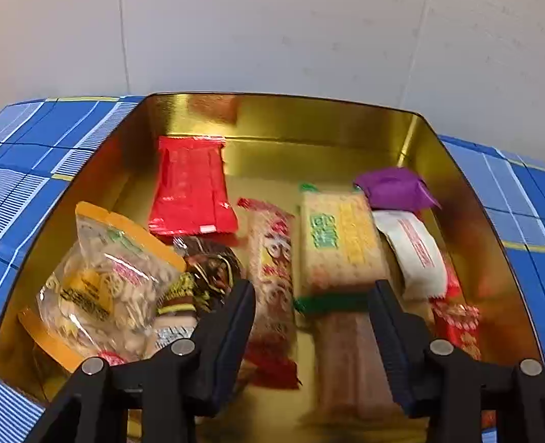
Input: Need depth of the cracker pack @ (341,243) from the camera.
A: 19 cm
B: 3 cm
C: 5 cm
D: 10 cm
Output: A
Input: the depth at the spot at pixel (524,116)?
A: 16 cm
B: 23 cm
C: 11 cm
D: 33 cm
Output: D
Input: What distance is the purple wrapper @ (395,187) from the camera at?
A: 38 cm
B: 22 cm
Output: B
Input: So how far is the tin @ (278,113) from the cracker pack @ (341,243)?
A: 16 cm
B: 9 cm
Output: A
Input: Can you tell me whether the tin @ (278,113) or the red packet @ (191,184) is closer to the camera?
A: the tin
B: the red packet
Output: B
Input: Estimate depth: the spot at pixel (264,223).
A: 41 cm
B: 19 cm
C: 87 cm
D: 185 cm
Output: B
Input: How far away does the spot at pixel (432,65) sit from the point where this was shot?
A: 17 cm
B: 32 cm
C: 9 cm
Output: B
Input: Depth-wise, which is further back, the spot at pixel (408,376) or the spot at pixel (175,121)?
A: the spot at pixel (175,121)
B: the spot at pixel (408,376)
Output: A
